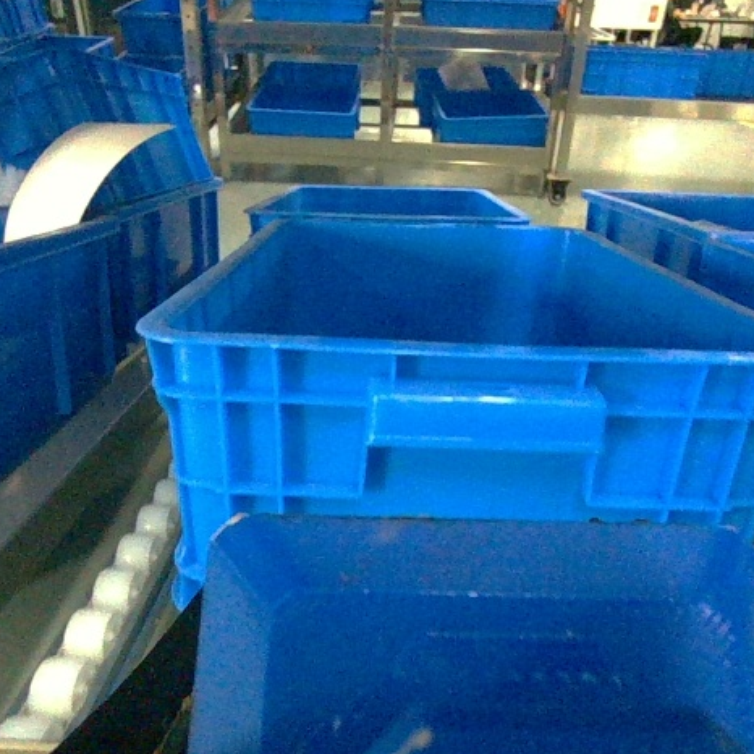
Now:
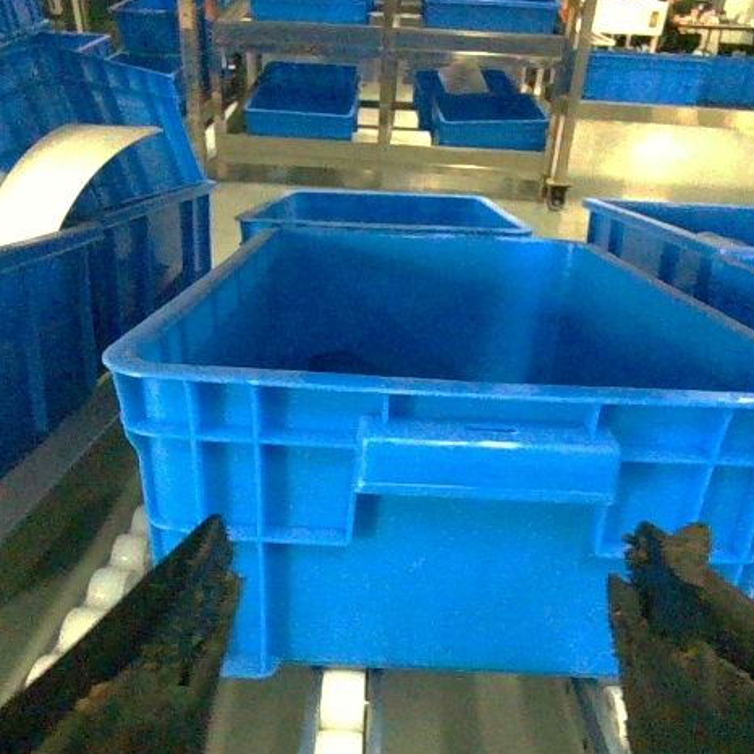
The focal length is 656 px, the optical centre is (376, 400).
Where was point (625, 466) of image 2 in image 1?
[611, 420]
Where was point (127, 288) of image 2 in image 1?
[141, 280]
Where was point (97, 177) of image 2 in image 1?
[113, 173]
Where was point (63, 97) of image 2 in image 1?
[80, 97]
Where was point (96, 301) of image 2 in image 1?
[113, 292]
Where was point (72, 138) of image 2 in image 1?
[89, 135]
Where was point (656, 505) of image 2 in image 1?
[640, 458]
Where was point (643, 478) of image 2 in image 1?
[628, 431]
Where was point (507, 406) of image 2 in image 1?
[503, 365]
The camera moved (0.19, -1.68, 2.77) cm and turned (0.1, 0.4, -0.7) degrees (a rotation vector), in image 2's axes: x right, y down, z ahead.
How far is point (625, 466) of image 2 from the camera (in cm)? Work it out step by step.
In image 1: (611, 420)
Lens distortion: small
Without the rotation = (611, 420) rotated by (-0.1, -0.4, 0.7) degrees = (606, 424)
Disparity in y = 424 - 466 = -42 px
Pixels from centre = 424 - 400 = 24 px
Depth = (focal length * move down - pixels from centre * move ahead) / disparity = (656 * (-1.68) - 24 * 2.77) / (-42) = (-1102.08 - 66.48) / (-42) = -1168.56 / (-42) = 27.8 cm
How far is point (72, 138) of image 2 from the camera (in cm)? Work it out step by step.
In image 1: (89, 135)
Lens distortion: small
Without the rotation = (89, 135) rotated by (-0.1, -0.4, 0.7) degrees = (87, 132)
Disparity in x = 87 - 72 = 15 px
Pixels from centre = 87 - 376 = -289 px
Depth = (focal length * move right - pixels from centre * move ahead) / disparity = (656 * 0.19 - (-289) * 2.77) / 15 = (124.64 - (-800.53)) / 15 = 925.17 / 15 = 61.7 cm
